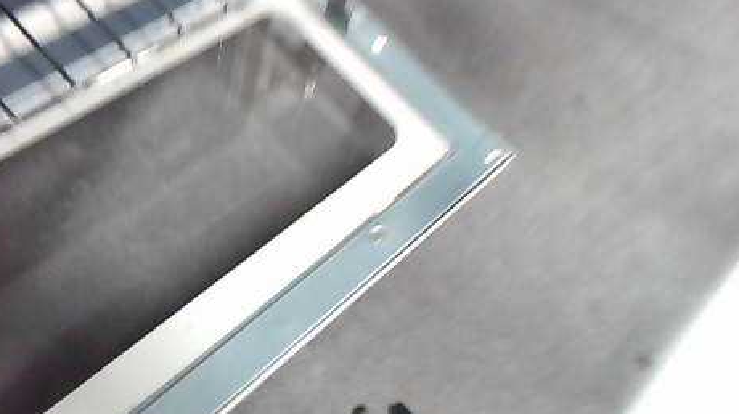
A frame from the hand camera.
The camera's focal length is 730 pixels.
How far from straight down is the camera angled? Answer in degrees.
34

